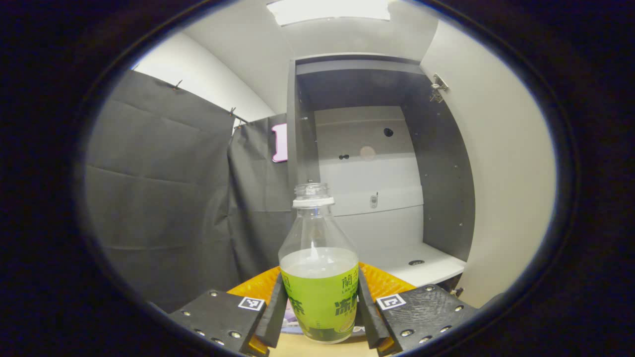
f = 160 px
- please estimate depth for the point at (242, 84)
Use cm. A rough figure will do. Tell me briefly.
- It's about 187 cm away.
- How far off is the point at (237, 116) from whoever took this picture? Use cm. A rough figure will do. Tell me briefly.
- The point at (237, 116) sits about 120 cm away.
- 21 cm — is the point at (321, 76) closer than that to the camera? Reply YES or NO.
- NO
